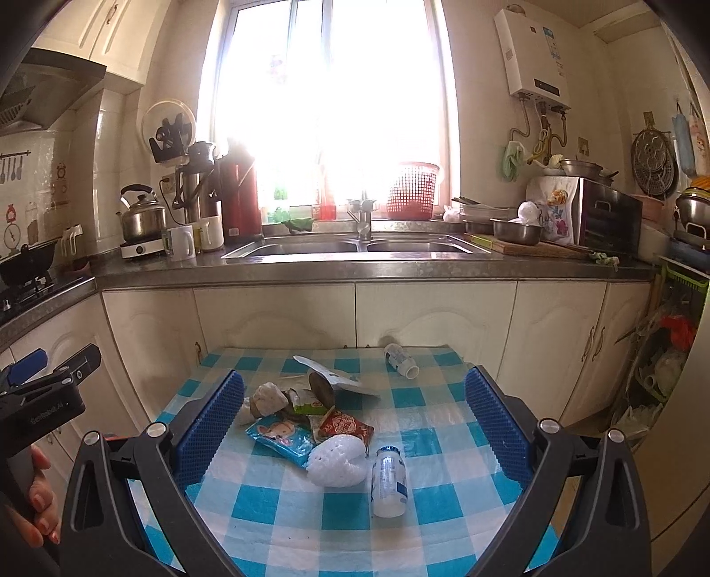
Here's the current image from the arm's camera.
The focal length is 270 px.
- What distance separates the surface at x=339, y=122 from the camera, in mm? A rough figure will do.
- 1040 millimetres
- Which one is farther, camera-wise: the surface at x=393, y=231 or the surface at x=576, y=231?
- the surface at x=393, y=231
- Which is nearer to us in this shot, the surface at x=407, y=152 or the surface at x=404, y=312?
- the surface at x=404, y=312
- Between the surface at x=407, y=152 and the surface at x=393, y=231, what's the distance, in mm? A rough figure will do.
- 398 millimetres
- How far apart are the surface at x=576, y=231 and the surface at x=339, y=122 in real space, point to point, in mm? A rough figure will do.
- 1054 millimetres
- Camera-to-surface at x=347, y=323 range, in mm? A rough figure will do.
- 625 millimetres
